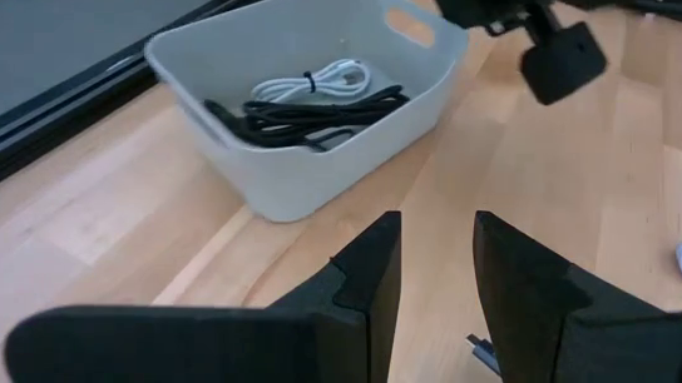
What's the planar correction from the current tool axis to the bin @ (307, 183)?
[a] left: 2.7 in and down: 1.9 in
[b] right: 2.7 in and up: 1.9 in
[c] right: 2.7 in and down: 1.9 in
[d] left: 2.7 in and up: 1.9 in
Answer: [a]
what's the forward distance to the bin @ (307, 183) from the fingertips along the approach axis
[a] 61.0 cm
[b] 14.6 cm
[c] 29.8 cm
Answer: [b]
